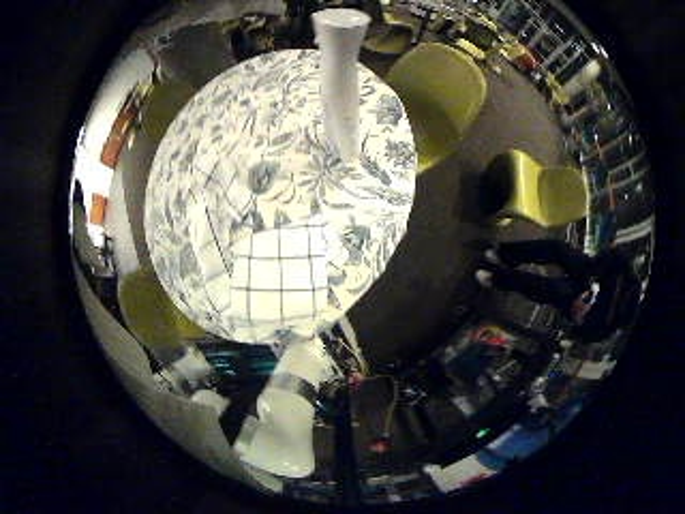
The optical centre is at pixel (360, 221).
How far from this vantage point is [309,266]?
257 millimetres

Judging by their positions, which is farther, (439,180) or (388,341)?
(439,180)

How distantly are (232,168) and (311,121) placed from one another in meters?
0.22

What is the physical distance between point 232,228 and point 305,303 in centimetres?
22.6

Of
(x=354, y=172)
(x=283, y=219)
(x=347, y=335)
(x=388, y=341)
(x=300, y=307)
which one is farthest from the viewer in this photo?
(x=388, y=341)

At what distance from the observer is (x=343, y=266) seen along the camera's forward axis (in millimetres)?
298

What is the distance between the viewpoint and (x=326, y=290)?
0.26 m

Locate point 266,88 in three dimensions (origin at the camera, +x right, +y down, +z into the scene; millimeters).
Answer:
(-289, -379, 351)

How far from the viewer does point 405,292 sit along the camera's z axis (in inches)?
43.43

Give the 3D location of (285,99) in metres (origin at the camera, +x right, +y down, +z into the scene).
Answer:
(-0.209, -0.314, 0.348)

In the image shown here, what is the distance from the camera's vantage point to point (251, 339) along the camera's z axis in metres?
0.25

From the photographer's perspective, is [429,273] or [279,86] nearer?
[279,86]

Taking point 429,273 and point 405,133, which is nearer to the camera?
point 405,133

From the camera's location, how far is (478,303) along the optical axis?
1.01 meters

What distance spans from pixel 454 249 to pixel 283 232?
1.30m

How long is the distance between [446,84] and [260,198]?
2.492 feet

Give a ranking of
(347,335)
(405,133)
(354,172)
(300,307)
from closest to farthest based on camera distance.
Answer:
(300,307), (354,172), (405,133), (347,335)

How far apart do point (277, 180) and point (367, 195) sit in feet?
0.64

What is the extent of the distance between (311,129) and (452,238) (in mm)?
1267

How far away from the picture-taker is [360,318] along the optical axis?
1.03 m

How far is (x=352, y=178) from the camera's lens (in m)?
0.33

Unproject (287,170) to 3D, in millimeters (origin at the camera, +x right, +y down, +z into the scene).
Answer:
(-161, -97, 319)

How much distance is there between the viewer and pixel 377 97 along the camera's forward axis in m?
0.37
